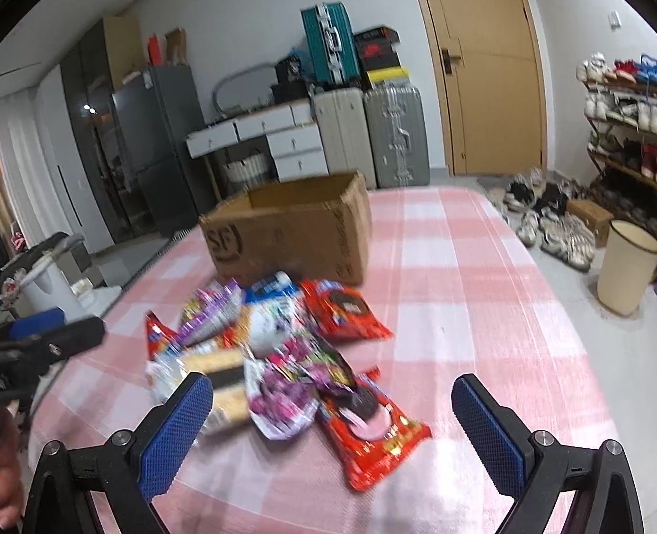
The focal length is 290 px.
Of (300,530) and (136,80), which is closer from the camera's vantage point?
(300,530)

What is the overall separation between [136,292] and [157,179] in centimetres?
233.6

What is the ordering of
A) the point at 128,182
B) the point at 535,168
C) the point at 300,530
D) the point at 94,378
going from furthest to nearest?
the point at 128,182 > the point at 535,168 > the point at 94,378 > the point at 300,530

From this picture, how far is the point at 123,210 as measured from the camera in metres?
2.65

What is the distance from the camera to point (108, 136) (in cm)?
215.6

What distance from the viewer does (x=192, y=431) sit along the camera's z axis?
0.276 feet

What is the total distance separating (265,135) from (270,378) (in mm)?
2426

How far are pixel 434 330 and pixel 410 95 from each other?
6.734 ft

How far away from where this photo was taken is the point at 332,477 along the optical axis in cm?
18.5

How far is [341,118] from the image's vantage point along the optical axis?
6.550 ft

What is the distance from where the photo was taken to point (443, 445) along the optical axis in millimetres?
188

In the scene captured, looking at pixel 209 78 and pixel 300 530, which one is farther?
pixel 209 78

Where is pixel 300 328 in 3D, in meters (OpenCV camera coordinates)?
(-0.028, 0.062, 0.293)

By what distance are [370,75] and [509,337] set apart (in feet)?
7.40

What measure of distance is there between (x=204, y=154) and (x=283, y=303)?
8.167ft

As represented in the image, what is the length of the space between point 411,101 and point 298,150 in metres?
0.95

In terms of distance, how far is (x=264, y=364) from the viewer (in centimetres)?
24.8

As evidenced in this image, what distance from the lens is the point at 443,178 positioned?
251.1cm

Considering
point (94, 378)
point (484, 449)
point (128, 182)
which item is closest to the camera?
point (484, 449)

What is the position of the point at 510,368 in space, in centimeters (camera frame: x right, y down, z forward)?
(17.8, 9.5, 23.3)

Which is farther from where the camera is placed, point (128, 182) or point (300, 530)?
point (128, 182)

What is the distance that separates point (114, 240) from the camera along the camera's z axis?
9.479 ft

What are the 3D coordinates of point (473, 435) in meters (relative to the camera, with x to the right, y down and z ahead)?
(0.051, 0.058, 0.080)
